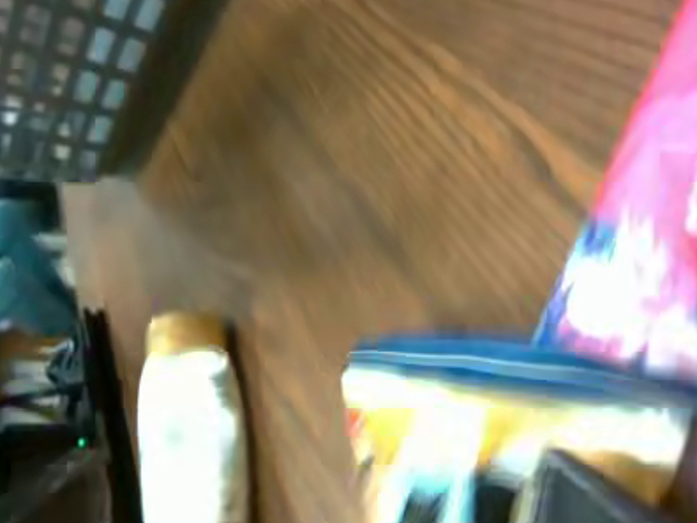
For the spot at (434,274) versus the spot at (52,71), the deeper object is the spot at (52,71).
Of the spot at (311,133) and the spot at (542,18), the lower depth value goes to the spot at (542,18).
Measured from the camera, the spot at (584,92) is 8.0 inches away.
The z-distance from the camera to the spot at (78,55) is 16.2 inches.
The camera sees the spot at (544,41) at a depth of 8.6 inches.
The real-world distance between the spot at (542,18) and the spot at (52,71) is approximately 13.9 inches.
